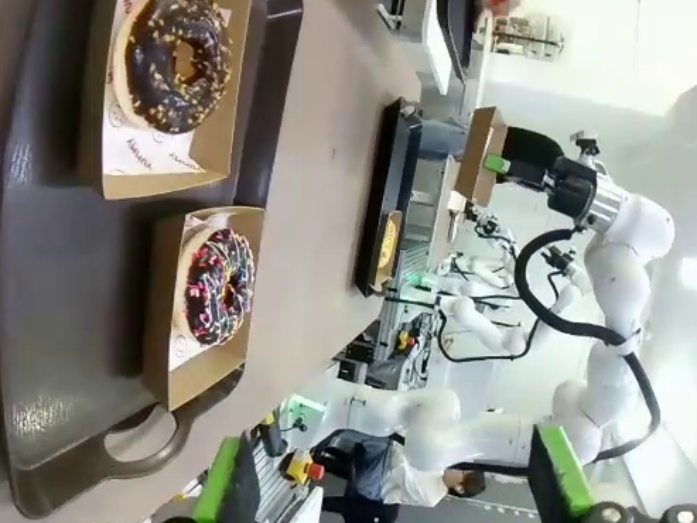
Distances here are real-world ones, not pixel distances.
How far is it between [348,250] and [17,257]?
26.30 inches

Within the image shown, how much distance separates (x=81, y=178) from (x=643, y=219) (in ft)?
2.57

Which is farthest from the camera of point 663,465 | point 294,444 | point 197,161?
point 663,465

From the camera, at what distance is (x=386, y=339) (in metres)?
2.74

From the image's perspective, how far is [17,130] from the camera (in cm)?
21.8

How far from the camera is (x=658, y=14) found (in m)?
3.98

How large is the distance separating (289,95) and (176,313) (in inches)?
11.02

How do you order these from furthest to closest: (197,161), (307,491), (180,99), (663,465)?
(663,465)
(307,491)
(197,161)
(180,99)

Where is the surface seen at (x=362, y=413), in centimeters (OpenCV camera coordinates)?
(2.9, 34.8, 113.7)

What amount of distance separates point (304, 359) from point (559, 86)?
4341 millimetres

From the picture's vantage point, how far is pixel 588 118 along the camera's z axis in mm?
4320

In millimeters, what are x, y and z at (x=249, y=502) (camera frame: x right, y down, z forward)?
(-27, 63, 123)

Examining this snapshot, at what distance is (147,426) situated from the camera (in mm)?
377

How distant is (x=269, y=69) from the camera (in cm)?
43.8

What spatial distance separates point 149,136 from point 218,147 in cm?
5.7

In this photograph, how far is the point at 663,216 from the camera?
2.400 feet

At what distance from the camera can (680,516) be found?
7.5 cm

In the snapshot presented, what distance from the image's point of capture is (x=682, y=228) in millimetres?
3263

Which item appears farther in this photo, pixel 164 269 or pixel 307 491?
pixel 307 491

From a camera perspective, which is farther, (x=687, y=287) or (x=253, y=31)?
(x=687, y=287)

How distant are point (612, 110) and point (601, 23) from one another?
102.1 cm

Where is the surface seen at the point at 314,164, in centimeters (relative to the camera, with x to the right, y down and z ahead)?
(-4.4, -12.3, 64.1)

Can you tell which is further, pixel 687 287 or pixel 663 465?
pixel 687 287
